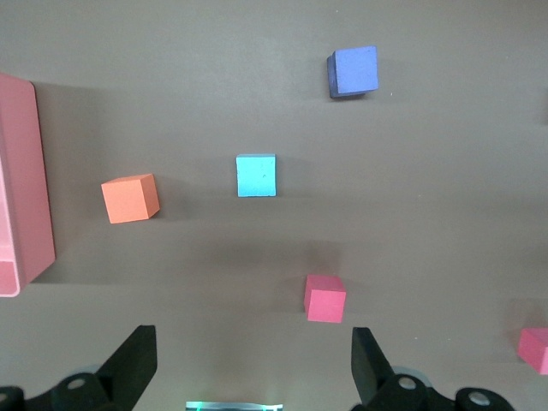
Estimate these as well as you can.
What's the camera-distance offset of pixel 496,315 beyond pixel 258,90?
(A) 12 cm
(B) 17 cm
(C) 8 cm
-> A
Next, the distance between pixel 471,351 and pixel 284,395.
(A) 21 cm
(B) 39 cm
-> B
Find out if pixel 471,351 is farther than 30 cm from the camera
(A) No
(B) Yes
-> B
